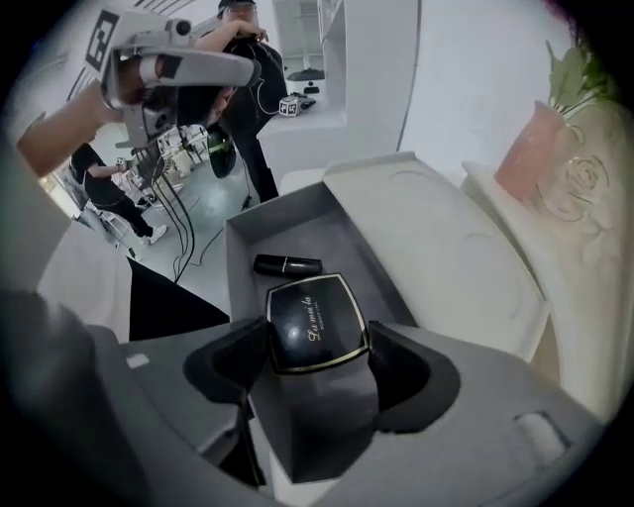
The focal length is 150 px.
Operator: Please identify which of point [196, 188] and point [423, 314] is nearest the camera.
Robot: point [423, 314]
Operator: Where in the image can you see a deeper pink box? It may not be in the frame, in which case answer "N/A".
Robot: N/A
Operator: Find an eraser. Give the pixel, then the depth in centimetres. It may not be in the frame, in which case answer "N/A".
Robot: N/A
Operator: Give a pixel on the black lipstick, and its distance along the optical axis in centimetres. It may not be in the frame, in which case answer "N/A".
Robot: [288, 264], 15.2 centimetres
